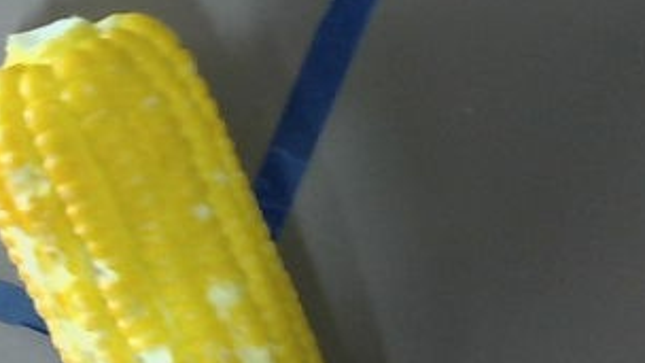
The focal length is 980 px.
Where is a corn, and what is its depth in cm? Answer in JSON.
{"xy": [109, 179], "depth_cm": 17.6}
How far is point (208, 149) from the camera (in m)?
0.187
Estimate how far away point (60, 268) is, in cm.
18.0
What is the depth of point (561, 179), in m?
0.227
